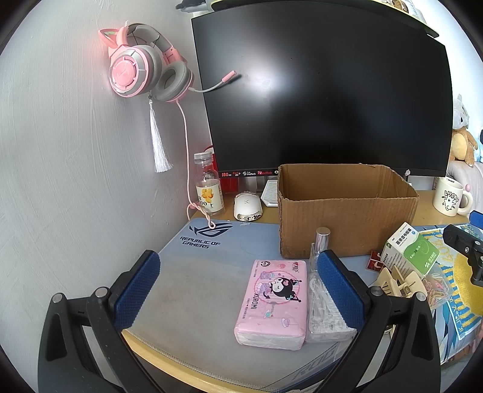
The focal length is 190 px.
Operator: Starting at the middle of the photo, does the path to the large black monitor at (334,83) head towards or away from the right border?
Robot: Towards.
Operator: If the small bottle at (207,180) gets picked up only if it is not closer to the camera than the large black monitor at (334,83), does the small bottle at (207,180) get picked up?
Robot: Yes.
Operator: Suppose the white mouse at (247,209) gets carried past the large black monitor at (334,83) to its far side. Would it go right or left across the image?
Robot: Right.
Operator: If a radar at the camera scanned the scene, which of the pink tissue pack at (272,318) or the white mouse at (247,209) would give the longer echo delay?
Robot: The white mouse.
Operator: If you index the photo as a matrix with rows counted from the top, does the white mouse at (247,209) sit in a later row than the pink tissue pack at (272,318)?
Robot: No.
